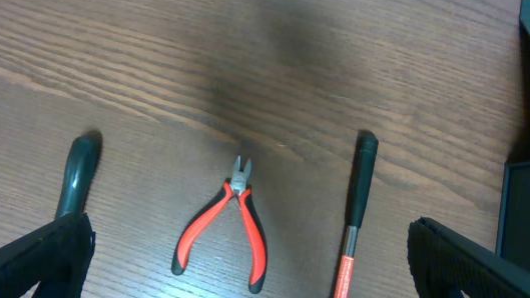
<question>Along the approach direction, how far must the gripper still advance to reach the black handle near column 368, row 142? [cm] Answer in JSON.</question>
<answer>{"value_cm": 18.2}</answer>
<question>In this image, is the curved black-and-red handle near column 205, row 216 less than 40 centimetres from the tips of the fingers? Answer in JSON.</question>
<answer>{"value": true}</answer>
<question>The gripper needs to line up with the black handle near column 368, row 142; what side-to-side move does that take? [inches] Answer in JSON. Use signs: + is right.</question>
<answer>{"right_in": 4.1}</answer>
